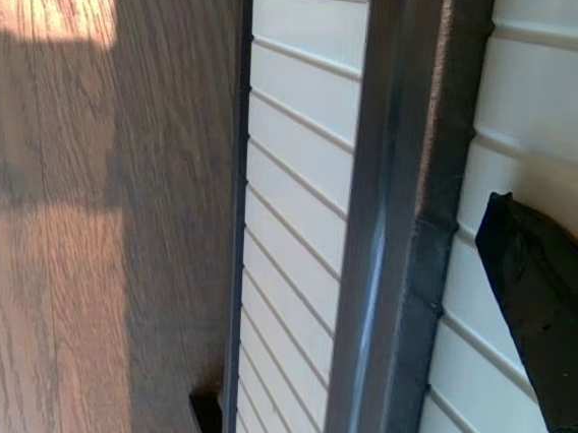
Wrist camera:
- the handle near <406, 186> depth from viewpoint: 14.9 centimetres
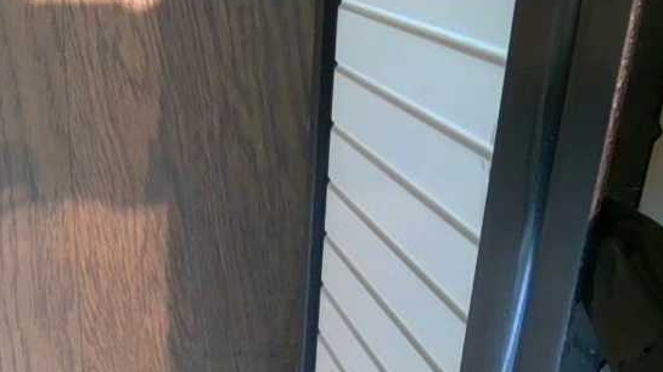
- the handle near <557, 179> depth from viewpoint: 14.0 centimetres
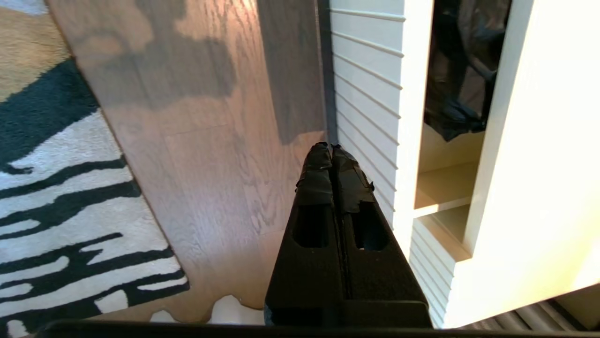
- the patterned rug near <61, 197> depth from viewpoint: 60.7 centimetres
